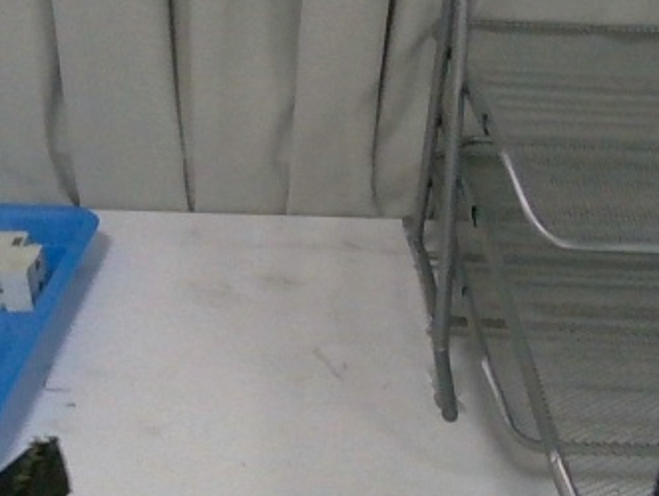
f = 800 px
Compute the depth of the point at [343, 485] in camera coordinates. 0.458 m
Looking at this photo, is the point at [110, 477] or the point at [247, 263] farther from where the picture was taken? the point at [247, 263]
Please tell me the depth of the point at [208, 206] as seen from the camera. 0.758 m
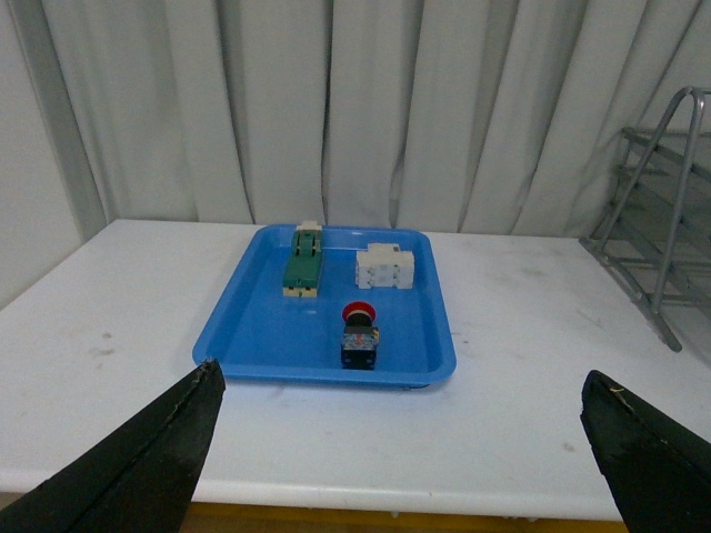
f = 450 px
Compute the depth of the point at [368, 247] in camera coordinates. 0.624 m
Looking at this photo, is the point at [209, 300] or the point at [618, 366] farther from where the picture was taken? the point at [209, 300]
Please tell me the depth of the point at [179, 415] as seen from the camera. 0.080 m
